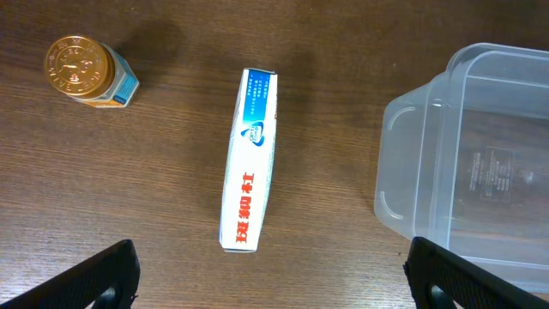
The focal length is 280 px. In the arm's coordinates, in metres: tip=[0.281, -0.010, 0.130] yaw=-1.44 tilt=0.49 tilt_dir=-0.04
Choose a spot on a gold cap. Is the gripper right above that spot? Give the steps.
Gold cap: pixel (83, 70)
Where the gripper would land: (261, 209)
Gap right in the image ≈ -0.113 m
Gap up in the image ≈ 0.089 m
Image right, in the arm's axes = (cos(yaw), sin(yaw)) = (cos(-1.44), sin(-1.44)) = (0.130, -0.991)
Image up, in the arm's axes = (-sin(yaw), cos(yaw)) = (0.991, 0.130)
Move = gap right · image right + gap up · image up = -0.113 · (0.130, -0.991) + 0.089 · (0.991, 0.130) = (0.074, 0.124) m
Goal = tip + move = (0.281, -0.010) + (0.074, 0.124) = (0.355, 0.114) m
Length of the move = √(0.074² + 0.124²) = 0.144 m
Lined up (within 0.02 m)? 0.144 ≥ 0.02, so no
